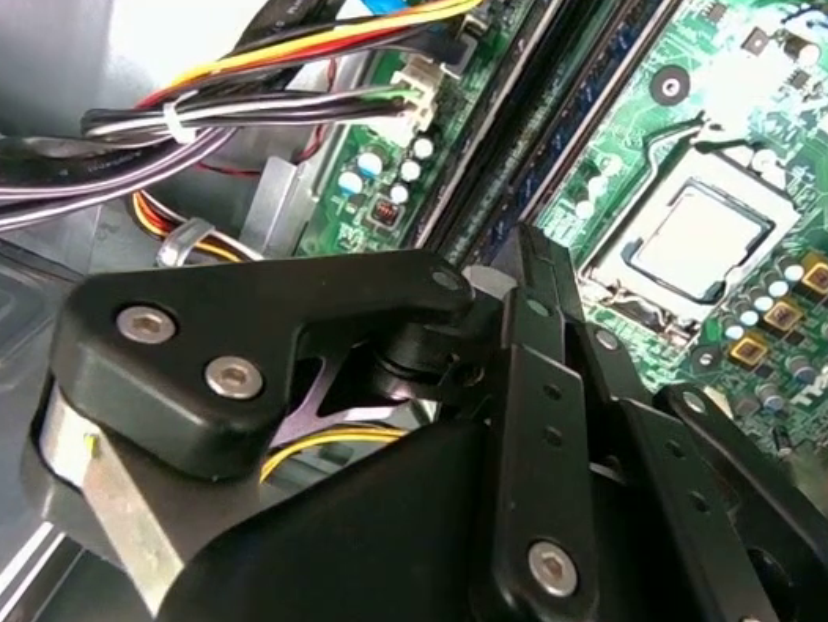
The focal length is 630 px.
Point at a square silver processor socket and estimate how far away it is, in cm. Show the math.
Location: (701, 224)
Edge pixels: (635, 301), (748, 170)
Size in the image = √((748 - 635)² + (301 - 170)²) = 173 px
Real size ≈ 5.8 cm
Depth = focal length × real size / size in the image = 630 × 5.8 / 173 = 21.1 cm
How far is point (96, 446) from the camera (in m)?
0.07
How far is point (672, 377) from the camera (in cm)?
24.7
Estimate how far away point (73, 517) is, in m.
0.08
